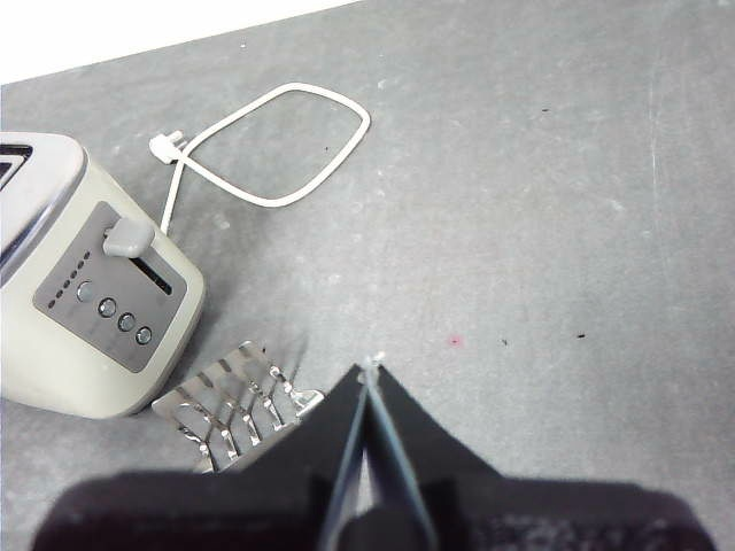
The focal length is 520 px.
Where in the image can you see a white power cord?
[275, 144]

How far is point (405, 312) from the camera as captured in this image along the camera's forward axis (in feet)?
1.362

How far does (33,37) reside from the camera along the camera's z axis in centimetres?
78.9

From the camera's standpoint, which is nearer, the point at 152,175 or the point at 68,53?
the point at 152,175

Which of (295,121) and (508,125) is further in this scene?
(295,121)

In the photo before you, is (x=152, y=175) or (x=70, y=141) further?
(x=152, y=175)

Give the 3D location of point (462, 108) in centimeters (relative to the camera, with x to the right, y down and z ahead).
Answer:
(8.8, -17.1, 53.5)

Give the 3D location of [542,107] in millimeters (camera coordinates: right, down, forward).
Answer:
(161, -162, 505)

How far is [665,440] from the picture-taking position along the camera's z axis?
0.317 meters

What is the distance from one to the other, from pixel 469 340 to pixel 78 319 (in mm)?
267

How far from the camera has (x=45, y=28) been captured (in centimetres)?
77.5

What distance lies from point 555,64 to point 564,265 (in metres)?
0.250

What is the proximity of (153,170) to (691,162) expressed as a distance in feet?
1.822

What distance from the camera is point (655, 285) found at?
37.3 centimetres

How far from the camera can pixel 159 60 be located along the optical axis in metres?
0.763

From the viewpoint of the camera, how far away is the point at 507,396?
1.171 ft

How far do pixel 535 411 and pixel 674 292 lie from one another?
0.433 ft

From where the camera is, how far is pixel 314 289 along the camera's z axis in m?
0.453
